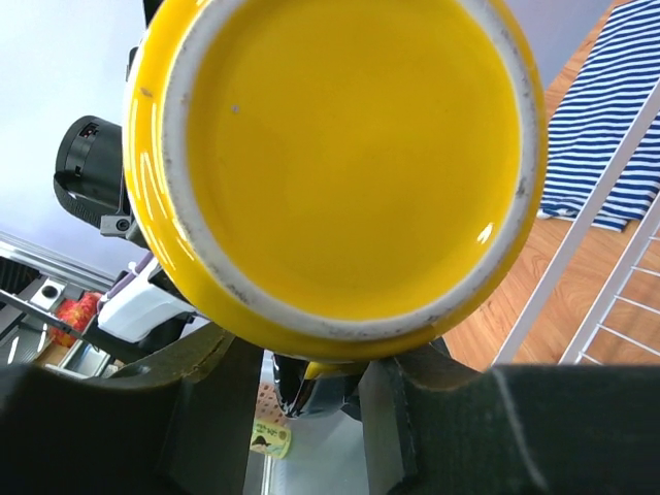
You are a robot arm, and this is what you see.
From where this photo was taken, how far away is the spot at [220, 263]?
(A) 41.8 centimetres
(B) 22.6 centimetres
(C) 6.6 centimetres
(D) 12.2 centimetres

C

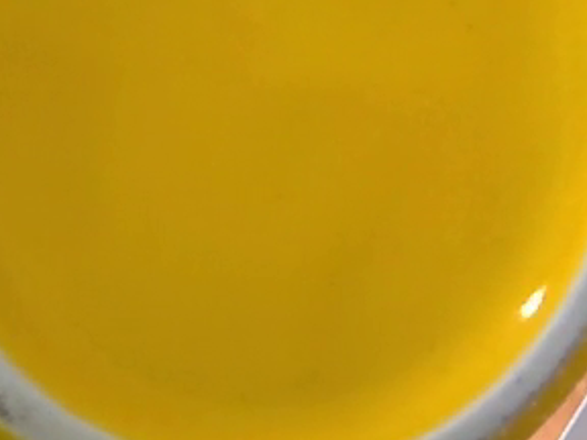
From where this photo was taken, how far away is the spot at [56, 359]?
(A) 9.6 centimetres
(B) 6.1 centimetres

B

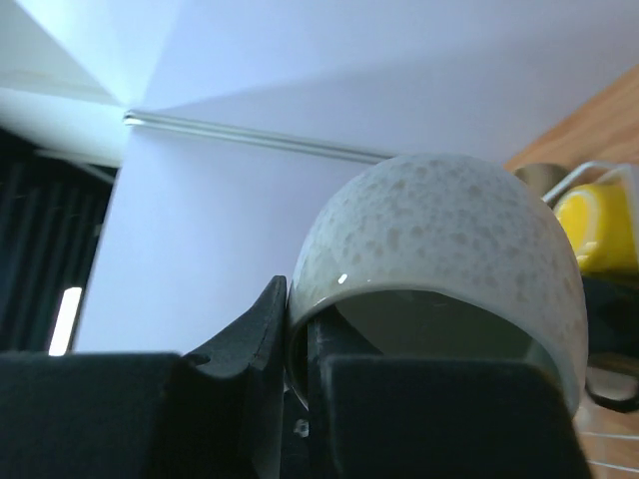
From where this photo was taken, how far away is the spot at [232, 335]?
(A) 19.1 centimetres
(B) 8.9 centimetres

B

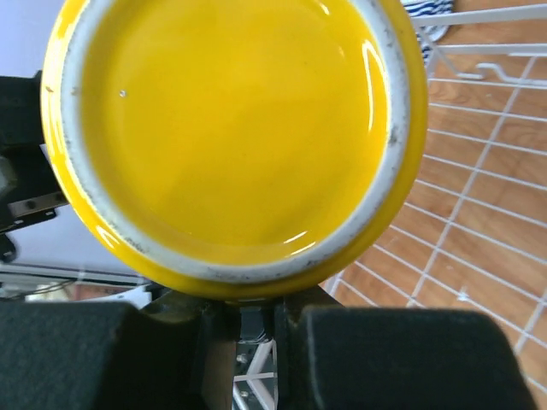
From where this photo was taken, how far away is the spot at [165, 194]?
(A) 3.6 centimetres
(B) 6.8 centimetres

B

